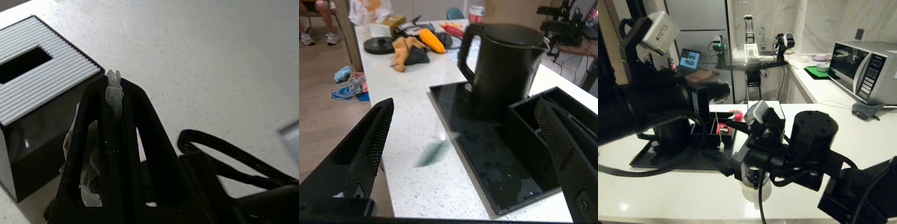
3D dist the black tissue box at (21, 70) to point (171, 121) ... 0.250 m
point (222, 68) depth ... 0.678 m
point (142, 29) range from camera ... 0.711 m
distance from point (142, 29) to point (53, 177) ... 0.353 m
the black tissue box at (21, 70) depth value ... 0.411 m
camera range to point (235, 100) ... 0.633 m
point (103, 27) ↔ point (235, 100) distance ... 0.268 m
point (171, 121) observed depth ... 0.578 m
